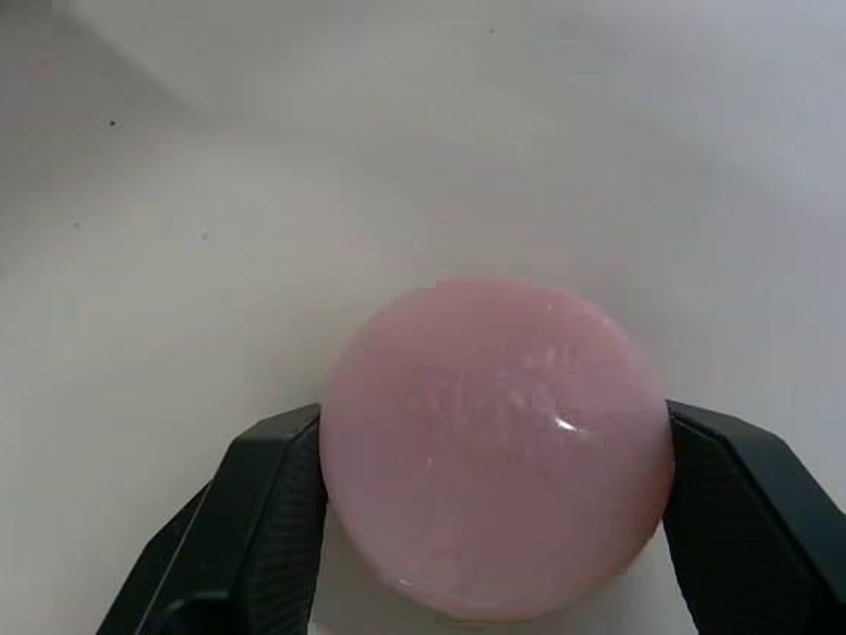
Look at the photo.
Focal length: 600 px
Query: Do you know how wide the pink sponge is?
(1) 50 mm (2) 22 mm (3) 33 mm (4) 76 mm
Result: 1
Query: At what distance from the camera does the pink sponge appear?
(1) 200 mm (2) 131 mm (3) 308 mm (4) 85 mm
Result: 4
